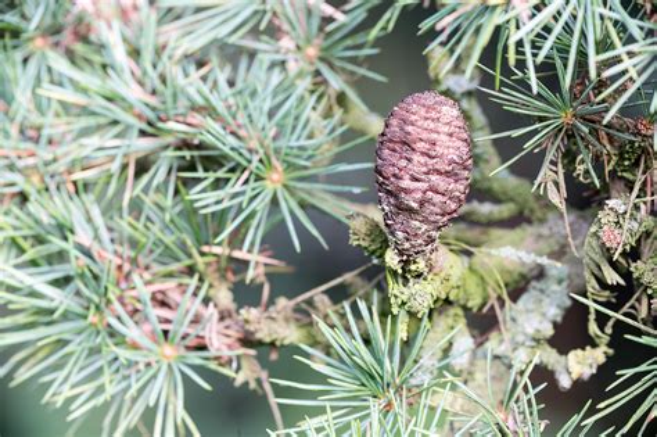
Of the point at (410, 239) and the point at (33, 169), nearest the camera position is the point at (410, 239).
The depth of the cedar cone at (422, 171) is 36.2 centimetres.
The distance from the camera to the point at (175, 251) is 47.5 centimetres.
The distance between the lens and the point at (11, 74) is 47.5 centimetres.
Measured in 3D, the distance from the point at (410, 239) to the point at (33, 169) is 17.6 centimetres.
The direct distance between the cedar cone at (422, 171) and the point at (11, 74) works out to 19.6 centimetres.
